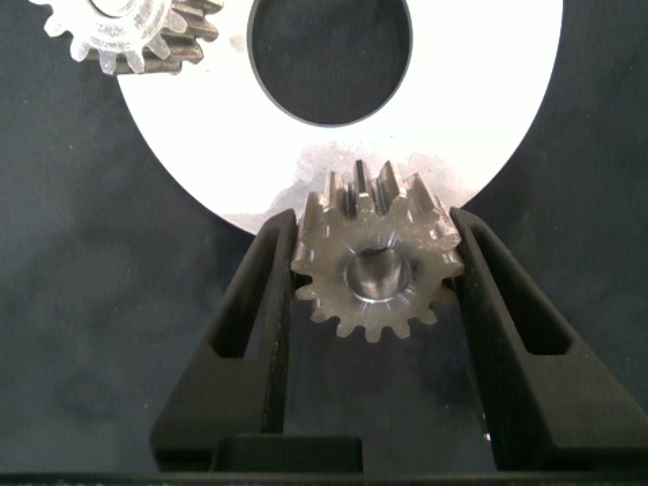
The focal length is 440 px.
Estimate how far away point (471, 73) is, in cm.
13.2
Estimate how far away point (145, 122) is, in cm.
14.3
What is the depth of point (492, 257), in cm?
10.0
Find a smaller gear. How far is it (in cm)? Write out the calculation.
Position in the image: (373, 270)
Edges: (299, 236), (462, 269)
Size in the image = sqrt((462 - 299)^2 + (269 - 236)^2) = 166 px
Real size ≈ 3.9 cm
Distance = focal length * real size / size in the image = 440 * 3.9 / 166 = 10.3 cm
